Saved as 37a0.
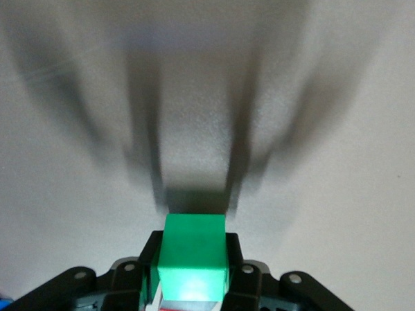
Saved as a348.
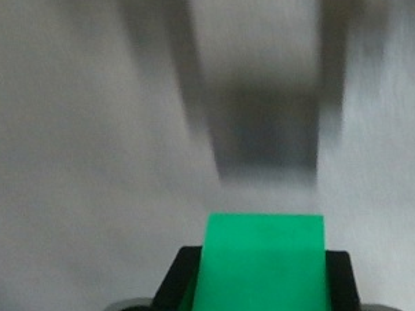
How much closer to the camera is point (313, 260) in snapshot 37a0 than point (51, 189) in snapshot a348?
3.2 cm.

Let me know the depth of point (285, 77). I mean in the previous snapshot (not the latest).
Around 10.8 cm.

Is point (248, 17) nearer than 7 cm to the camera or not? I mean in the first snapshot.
No.

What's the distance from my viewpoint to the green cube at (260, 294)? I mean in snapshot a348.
Around 12.9 cm.

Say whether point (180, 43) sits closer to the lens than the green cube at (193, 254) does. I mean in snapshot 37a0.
Yes.

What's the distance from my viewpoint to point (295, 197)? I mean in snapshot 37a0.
Around 15.0 cm.

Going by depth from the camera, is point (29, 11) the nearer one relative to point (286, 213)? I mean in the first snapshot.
Yes.

